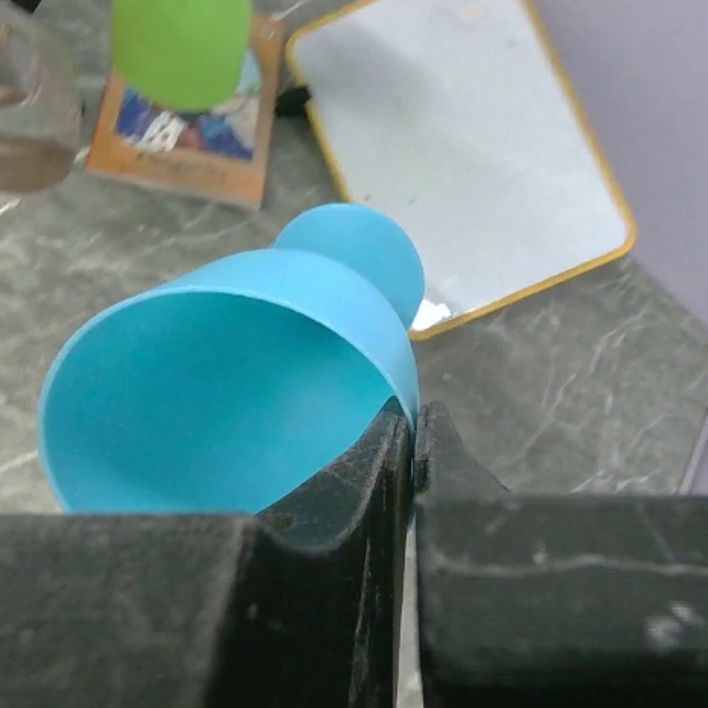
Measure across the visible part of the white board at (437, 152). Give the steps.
Physical span ≈ 20.9 cm
Edge pixels: (344, 197), (569, 90)
Span in the image = √((569 − 344)² + (197 − 90)²) = 249 px
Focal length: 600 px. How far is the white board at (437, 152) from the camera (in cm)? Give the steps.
Depth = focal length × physical span ÷ span in the image = 600 × 20.9 ÷ 249 = 50.4 cm
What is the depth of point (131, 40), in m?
0.348
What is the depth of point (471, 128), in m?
0.503
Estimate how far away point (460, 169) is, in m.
0.501
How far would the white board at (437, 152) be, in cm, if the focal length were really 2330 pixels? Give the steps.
Depth = focal length × physical span ÷ span in the image = 2330 × 20.9 ÷ 249 = 195.6 cm
